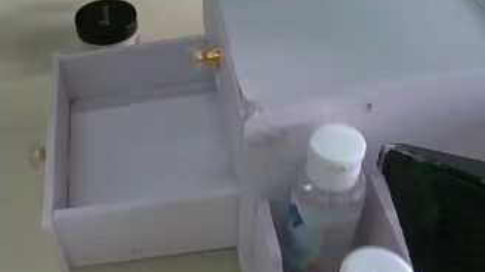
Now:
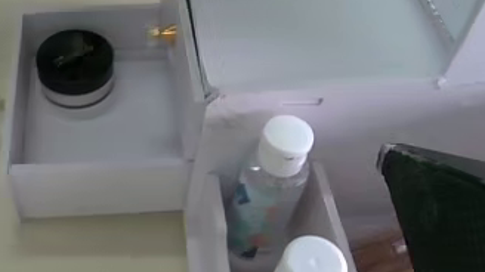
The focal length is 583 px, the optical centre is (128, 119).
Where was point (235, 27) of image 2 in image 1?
[269, 41]
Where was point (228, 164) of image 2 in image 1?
[277, 186]
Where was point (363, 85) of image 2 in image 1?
[414, 84]
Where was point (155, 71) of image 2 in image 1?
[197, 104]
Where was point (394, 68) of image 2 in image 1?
[447, 64]
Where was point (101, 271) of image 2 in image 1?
out of view
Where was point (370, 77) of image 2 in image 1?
[421, 75]
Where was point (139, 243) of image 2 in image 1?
out of view
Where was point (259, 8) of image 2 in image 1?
[293, 20]
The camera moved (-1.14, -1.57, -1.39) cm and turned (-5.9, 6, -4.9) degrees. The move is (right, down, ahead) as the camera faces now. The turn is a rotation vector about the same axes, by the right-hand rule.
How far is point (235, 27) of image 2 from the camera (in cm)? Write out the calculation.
In image 1: (269, 41)
Lens distortion: small
Without the rotation = (269, 41) rotated by (5.9, -6, 4.9) degrees = (216, -9)
Parallax in y = -9 - 27 = -36 px
Pixels from centre = -9 - 119 = -128 px
Depth = (focal length · move down - pixels from centre · move ahead) / parallax = (583 · (-1.57) - (-128) · (-1.39)) / (-36) = (-915.31 - 177.92) / (-36) = -1093.23 / (-36) = 30.4 cm
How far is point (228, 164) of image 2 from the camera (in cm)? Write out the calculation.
In image 1: (277, 186)
Lens distortion: small
Without the rotation = (277, 186) rotated by (5.9, -6, 4.9) degrees = (209, 134)
Parallax in y = 134 - 164 = -30 px
Pixels from centre = 134 - 119 = 15 px
Depth = (focal length · move down - pixels from centre · move ahead) / parallax = (583 · (-1.57) - 15 · (-1.39)) / (-30) = (-915.31 - (-20.85)) / (-30) = -894.46 / (-30) = 29.8 cm
